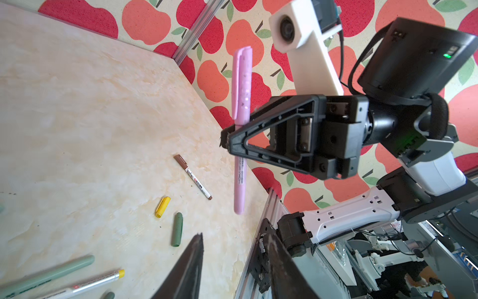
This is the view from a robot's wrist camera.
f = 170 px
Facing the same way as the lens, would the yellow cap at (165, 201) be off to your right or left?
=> left
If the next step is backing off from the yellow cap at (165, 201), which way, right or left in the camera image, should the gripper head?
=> right
